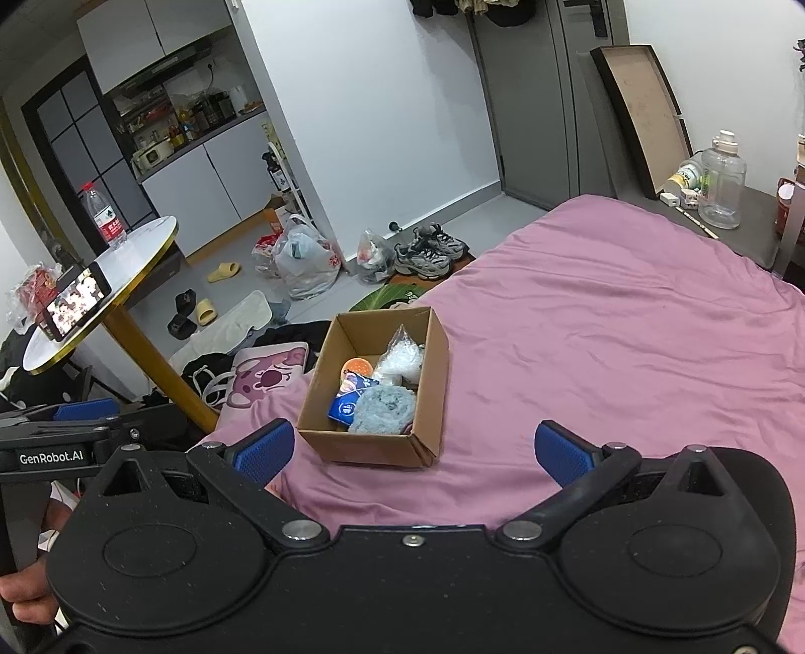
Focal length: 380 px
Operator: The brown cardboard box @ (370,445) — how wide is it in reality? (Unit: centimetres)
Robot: 17.8 cm
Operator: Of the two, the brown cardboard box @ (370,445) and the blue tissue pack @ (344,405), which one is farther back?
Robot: the blue tissue pack
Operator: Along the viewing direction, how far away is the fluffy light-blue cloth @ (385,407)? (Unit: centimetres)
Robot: 44.4 cm
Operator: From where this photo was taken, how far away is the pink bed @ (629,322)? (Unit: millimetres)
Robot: 500 mm
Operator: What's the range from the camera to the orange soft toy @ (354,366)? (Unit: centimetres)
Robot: 53.8 cm
